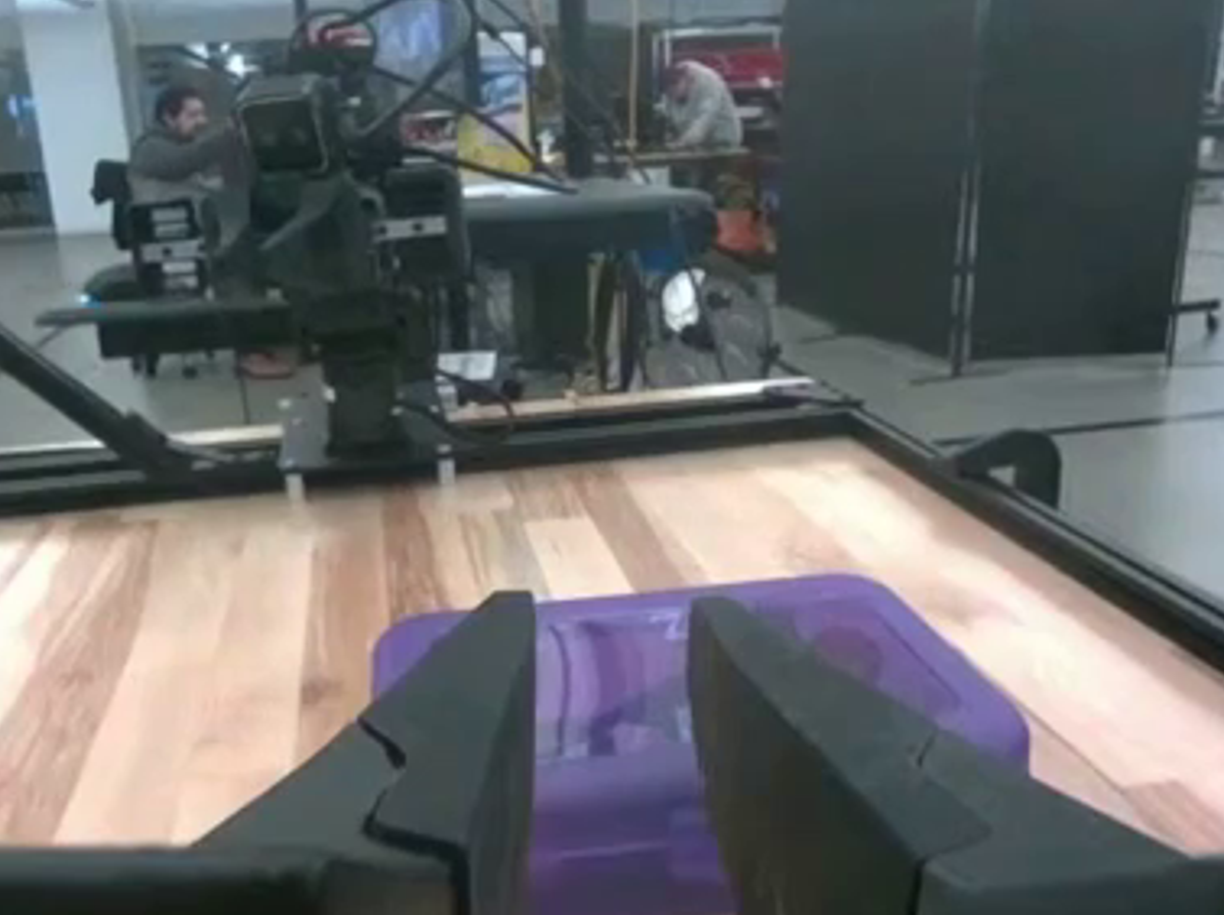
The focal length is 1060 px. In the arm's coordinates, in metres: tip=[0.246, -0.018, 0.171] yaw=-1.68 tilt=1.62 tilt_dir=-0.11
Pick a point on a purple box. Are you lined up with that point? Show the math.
Purple box: at (621, 832)
Where the gripper would land if lowered straight down: below the picture
Error right in the picture ≈ 0.019 m
Error up in the picture ≈ 0.181 m
Picture right, in the arm's axes = (cos(yaw), sin(yaw)) = (cos(-1.68), sin(-1.68)) = (-0.109, -0.994)
Picture up, in the arm's axes = (-sin(yaw), cos(yaw)) = (0.994, -0.109)
Move = error right × picture right + error up × picture up = 0.019 × (-0.109, -0.994) + 0.181 × (0.994, -0.109) = (0.178, -0.039) m
Goal = tip + move = (0.246, -0.018) + (0.178, -0.039) = (0.424, -0.057) m
Distance to move = √(0.178² + (-0.039)²) = 0.182 m
Lined up (within 0.02 m)? 0.182 ≥ 0.02, so no
